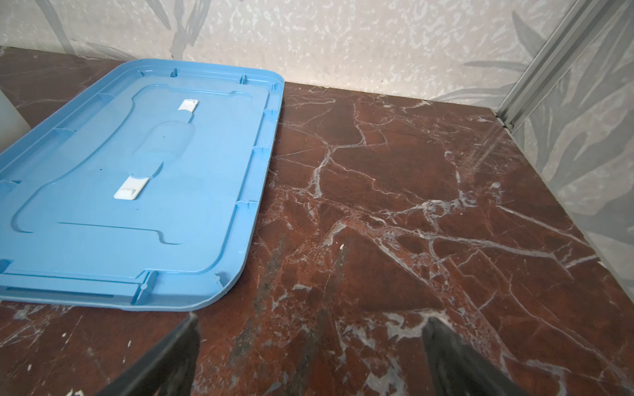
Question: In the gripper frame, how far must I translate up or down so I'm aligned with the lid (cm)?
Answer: 0.5 up

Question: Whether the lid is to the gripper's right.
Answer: No

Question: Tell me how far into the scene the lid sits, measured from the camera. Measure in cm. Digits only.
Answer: 21.8

